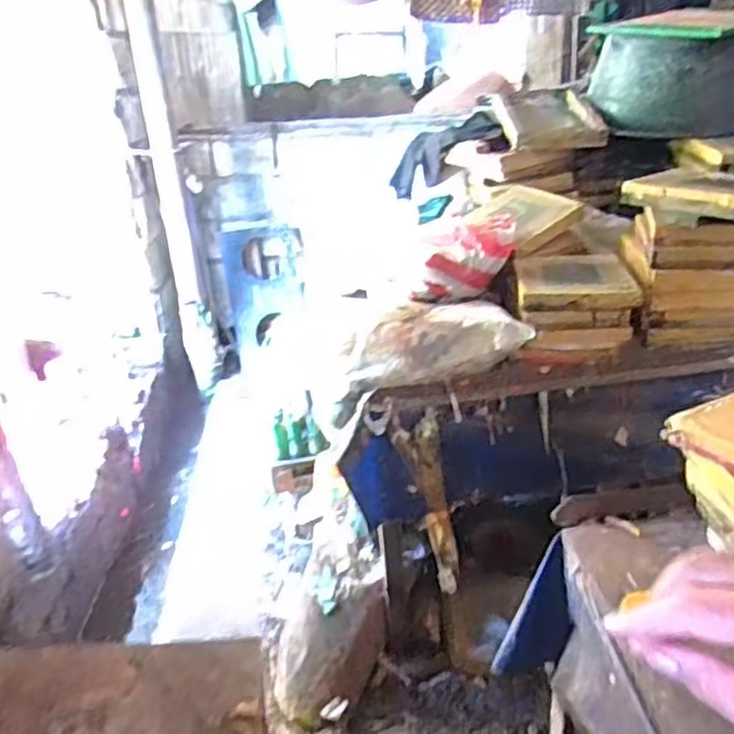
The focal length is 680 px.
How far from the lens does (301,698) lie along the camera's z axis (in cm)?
176.2

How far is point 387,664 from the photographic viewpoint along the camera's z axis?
178.4 centimetres

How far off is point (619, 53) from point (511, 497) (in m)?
1.31

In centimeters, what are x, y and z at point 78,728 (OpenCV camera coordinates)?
(-40.9, 51.4, 96.3)

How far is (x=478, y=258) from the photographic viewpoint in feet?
5.13

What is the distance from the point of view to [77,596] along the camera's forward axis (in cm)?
222.8

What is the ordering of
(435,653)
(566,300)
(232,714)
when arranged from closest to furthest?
(232,714), (566,300), (435,653)

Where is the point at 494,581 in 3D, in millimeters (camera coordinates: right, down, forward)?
(379, 635, 2011)

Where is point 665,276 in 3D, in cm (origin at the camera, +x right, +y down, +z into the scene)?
(66.2, -20.1, 150.6)

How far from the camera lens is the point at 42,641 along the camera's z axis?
202.2cm

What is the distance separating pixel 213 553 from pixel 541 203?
1.60 metres

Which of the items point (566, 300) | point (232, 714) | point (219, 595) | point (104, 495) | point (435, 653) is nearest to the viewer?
point (232, 714)

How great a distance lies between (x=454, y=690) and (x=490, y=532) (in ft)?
1.52

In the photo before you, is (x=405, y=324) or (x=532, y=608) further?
(x=405, y=324)

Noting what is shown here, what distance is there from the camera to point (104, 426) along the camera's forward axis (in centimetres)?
274.3

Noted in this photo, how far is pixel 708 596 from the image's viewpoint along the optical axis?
1.052 feet

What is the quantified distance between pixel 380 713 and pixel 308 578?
0.38 m

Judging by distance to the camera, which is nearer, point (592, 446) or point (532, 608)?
point (532, 608)

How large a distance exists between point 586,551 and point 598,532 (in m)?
0.04

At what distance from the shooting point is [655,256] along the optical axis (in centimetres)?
148.7

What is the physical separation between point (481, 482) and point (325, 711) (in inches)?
28.86

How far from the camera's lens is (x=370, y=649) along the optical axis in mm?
1781

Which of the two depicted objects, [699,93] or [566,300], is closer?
[566,300]
